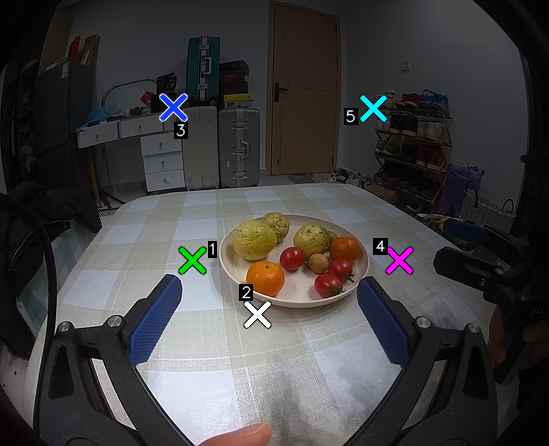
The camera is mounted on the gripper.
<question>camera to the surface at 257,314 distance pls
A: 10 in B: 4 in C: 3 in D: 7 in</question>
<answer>A</answer>
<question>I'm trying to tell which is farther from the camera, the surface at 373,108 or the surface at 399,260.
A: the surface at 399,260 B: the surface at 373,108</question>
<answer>B</answer>
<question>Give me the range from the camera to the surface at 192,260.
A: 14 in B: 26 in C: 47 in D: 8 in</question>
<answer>A</answer>
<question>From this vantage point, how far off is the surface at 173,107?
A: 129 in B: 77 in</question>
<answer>B</answer>
